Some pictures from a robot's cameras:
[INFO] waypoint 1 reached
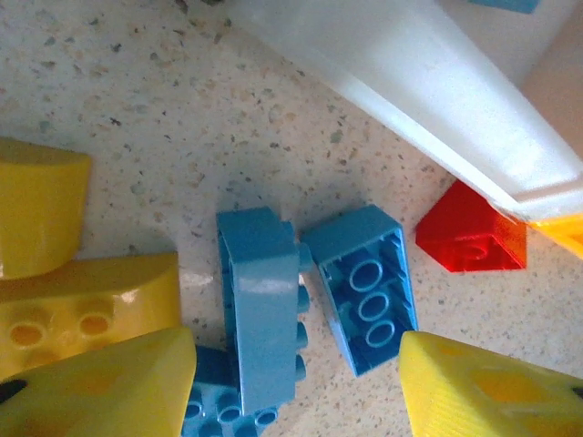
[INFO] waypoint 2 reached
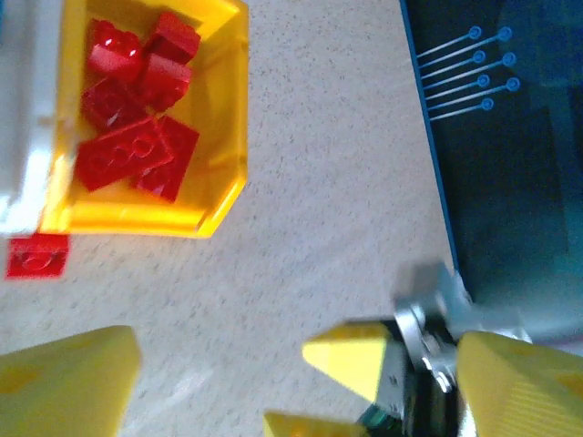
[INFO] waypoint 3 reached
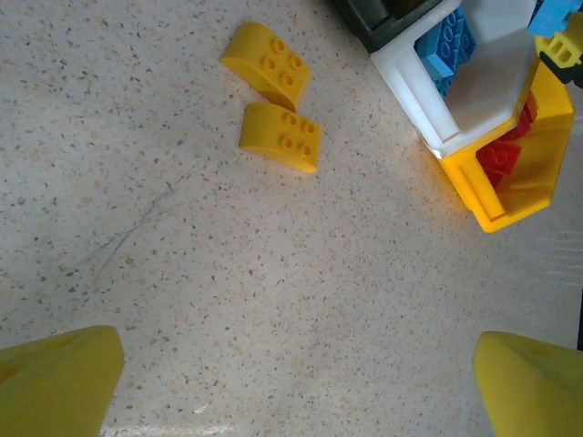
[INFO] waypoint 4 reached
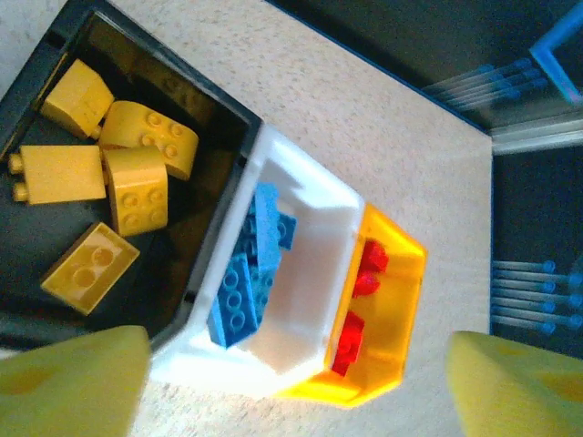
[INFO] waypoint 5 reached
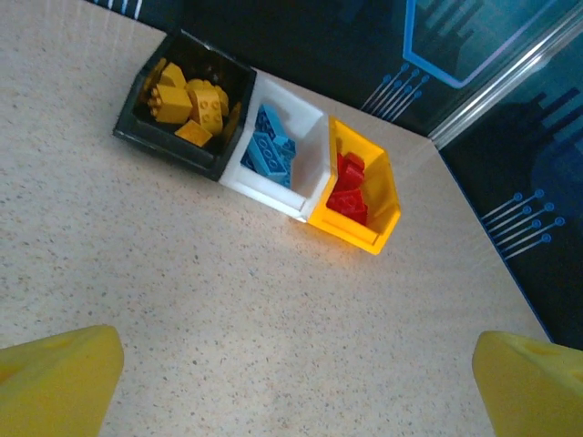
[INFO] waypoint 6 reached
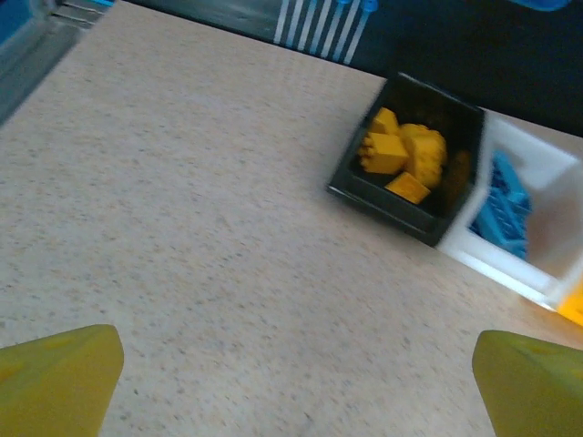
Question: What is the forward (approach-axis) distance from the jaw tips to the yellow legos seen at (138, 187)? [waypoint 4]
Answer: 13.0 centimetres ahead.

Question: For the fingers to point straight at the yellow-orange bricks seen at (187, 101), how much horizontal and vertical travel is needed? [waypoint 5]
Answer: The offset is 13.9 centimetres to the left and 0.2 centimetres up.

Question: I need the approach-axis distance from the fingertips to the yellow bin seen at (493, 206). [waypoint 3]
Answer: It's 27.2 centimetres.

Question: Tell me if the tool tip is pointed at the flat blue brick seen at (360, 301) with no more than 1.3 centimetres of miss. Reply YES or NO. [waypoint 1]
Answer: NO

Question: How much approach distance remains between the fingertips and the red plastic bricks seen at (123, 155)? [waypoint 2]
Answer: Around 16.6 centimetres to go.

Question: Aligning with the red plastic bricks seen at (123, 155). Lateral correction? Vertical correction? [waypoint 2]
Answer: Roughly 12.0 centimetres to the left and 0.1 centimetres up.

